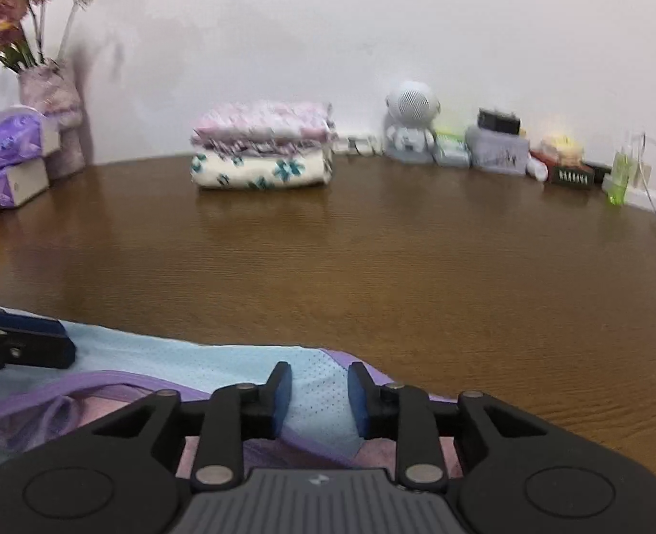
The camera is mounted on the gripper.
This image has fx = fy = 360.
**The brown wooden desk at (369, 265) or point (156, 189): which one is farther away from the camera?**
point (156, 189)

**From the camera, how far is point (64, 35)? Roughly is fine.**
about 47 cm

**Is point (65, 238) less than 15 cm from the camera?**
no

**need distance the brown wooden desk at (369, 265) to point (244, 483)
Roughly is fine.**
about 23 cm

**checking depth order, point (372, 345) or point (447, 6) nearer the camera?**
point (372, 345)

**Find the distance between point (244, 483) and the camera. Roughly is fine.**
about 5 cm

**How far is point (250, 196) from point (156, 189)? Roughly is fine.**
about 15 cm

